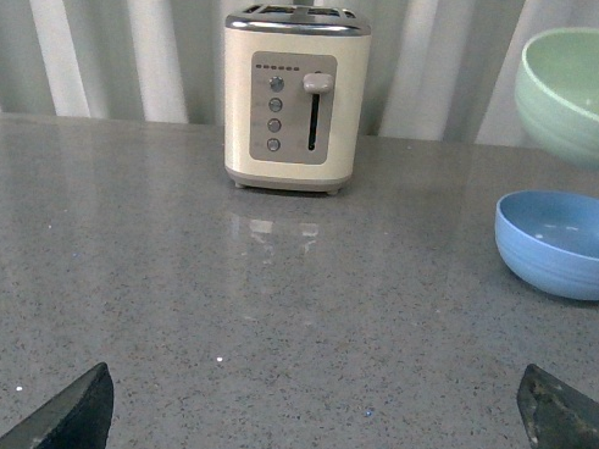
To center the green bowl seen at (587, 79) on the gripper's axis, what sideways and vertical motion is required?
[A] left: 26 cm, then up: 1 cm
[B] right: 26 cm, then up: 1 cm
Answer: [B]
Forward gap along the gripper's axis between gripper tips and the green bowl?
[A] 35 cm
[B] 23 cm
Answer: [A]
